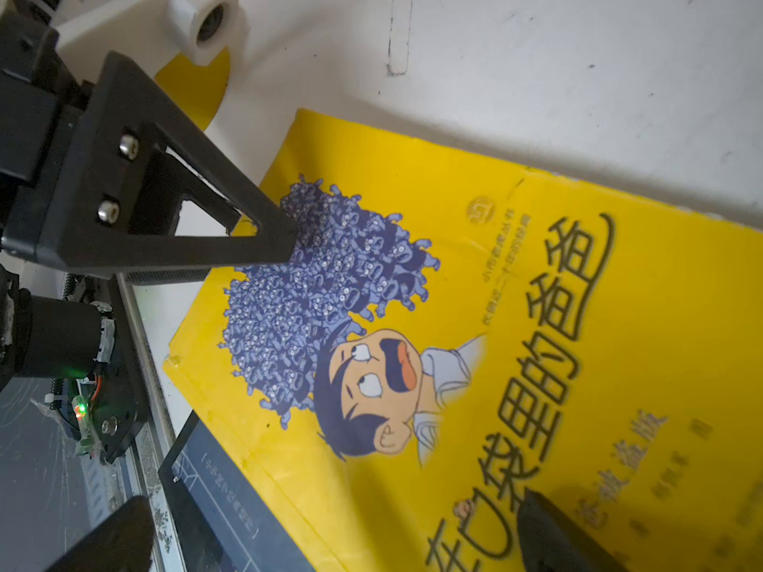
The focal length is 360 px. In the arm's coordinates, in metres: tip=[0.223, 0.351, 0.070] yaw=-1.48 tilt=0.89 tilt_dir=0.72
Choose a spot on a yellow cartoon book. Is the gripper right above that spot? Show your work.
Yellow cartoon book: at (505, 329)
Spot straight below the gripper: (387, 493)
Error right in the image ≈ 0.039 m
Error up in the image ≈ 0.048 m
Image right, in the arm's axes = (cos(yaw), sin(yaw)) = (cos(-1.48), sin(-1.48)) = (0.091, -0.996)
Image up, in the arm's axes = (-sin(yaw), cos(yaw)) = (0.996, 0.091)
Move = error right · image right + error up · image up = 0.039 · (0.091, -0.996) + 0.048 · (0.996, 0.091) = (0.051, -0.034) m
Goal = tip + move = (0.223, 0.351) + (0.051, -0.034) = (0.274, 0.317) m
Length of the move = √(0.051² + (-0.034)²) = 0.061 m
Lined up (within 0.02 m)? 0.061 ≥ 0.02, so no
